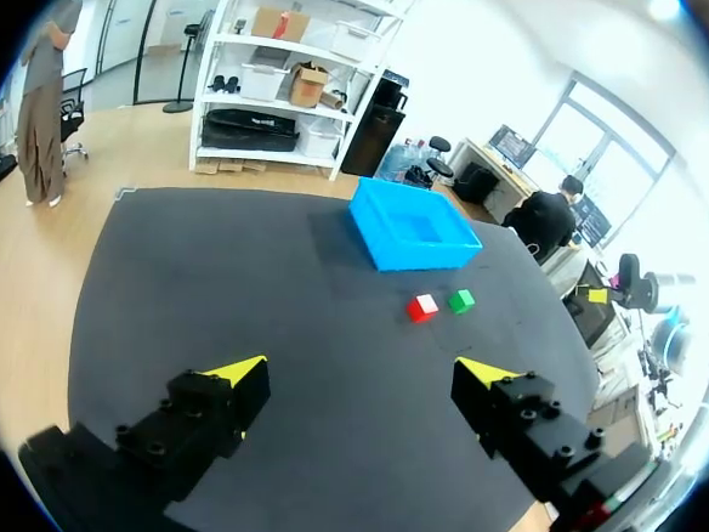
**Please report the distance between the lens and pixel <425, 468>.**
221 mm.

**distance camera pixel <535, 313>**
534 mm.

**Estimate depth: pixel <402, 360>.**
315 mm.

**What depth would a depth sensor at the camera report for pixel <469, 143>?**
2392 mm.

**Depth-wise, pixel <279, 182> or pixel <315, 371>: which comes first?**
Pixel <315, 371>.

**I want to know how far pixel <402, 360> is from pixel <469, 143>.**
2816 mm.

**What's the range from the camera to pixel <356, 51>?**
1174 mm.

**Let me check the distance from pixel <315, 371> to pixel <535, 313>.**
581 mm.

